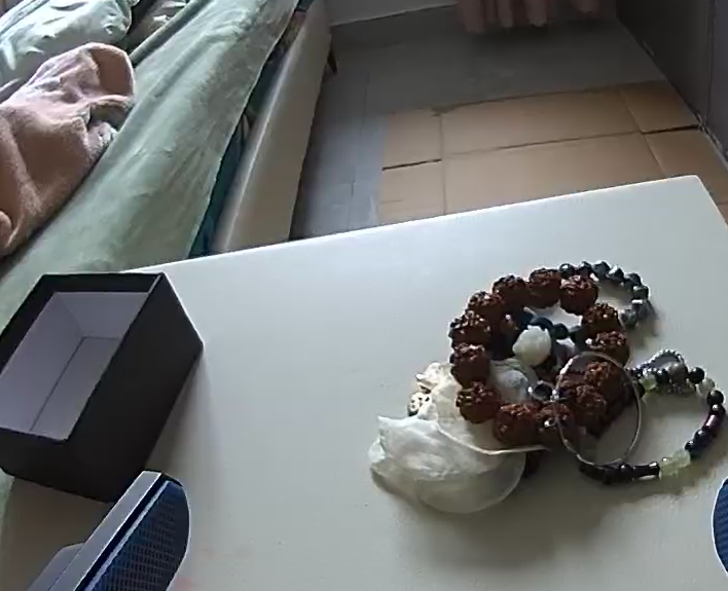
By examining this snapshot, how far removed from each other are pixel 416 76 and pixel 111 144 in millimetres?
1112

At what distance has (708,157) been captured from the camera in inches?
42.64

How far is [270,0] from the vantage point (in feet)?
3.55

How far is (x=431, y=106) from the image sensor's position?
1462mm

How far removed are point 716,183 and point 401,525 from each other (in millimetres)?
1028

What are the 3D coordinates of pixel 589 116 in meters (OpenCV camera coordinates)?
(0.483, -0.392, 1.279)

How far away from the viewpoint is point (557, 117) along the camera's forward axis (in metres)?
1.30

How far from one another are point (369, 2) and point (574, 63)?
63.3 centimetres

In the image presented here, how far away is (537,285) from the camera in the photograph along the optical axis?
301 mm

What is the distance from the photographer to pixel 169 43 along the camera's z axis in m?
0.88

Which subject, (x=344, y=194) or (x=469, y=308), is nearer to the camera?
(x=469, y=308)

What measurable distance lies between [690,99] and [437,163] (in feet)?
1.88

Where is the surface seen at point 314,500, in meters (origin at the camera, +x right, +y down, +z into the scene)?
(-0.025, 0.095, 0.285)

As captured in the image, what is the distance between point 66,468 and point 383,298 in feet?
0.66

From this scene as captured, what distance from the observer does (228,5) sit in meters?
0.97

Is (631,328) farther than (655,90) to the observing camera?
No

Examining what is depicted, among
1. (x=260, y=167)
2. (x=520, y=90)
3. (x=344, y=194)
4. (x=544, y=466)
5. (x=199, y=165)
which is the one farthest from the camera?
(x=520, y=90)

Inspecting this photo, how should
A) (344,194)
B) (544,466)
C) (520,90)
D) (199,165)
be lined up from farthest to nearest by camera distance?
(520,90) → (344,194) → (199,165) → (544,466)

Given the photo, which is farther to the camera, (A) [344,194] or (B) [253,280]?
(A) [344,194]

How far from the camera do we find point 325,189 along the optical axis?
130.6 centimetres

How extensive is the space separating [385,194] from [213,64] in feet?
1.68

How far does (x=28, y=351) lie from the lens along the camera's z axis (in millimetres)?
358

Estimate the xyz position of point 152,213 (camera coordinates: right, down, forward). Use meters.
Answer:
(-0.204, -0.078, 0.584)
